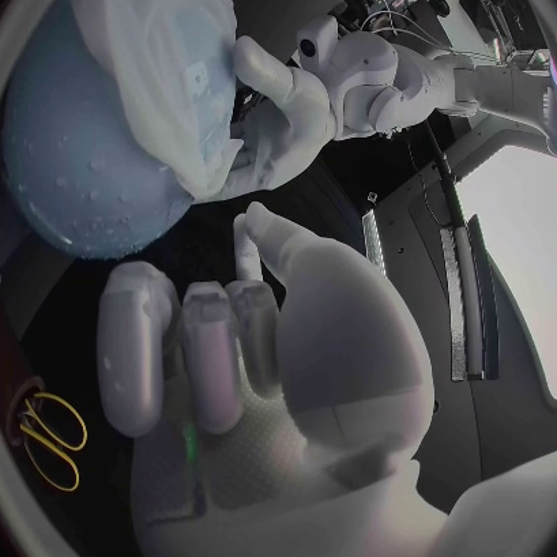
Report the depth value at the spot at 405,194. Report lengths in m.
2.0 m

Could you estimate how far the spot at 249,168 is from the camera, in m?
0.2 m

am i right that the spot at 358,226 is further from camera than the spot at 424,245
yes

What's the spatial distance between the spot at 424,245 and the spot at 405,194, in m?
0.8 m

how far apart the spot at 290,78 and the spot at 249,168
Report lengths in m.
0.1 m

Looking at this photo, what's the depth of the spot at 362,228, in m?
2.5 m

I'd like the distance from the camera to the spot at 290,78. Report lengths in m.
0.1 m

